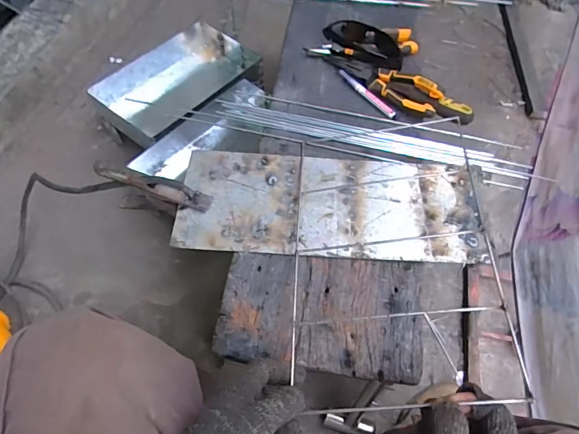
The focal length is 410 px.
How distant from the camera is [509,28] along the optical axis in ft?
4.513

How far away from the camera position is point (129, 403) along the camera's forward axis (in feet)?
1.204

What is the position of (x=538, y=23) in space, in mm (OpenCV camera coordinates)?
(928, -718, 1466)

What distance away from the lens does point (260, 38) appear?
1.400 meters

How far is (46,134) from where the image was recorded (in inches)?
44.91

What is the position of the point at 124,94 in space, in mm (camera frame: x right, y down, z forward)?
(-401, -301, 1061)

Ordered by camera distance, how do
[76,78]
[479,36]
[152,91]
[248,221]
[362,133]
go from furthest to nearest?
[479,36], [76,78], [152,91], [362,133], [248,221]

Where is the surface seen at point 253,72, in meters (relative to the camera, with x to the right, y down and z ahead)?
(-0.087, -0.364, 1.060)

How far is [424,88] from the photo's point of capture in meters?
0.637

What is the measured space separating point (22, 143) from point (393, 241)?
104.6 cm

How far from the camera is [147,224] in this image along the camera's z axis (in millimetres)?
1040

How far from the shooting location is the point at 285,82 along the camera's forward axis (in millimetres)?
682

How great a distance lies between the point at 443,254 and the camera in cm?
52.6

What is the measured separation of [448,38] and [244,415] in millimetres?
1469

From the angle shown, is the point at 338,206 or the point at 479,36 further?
the point at 479,36

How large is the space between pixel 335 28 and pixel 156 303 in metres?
0.668

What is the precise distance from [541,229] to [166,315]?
0.822m

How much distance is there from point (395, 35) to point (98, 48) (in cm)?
97.2

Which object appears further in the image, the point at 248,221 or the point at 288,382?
the point at 248,221

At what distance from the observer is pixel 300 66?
70.0 cm

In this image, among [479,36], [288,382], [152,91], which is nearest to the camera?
[288,382]

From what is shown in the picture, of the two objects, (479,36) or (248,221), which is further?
(479,36)

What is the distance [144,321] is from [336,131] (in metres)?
0.579
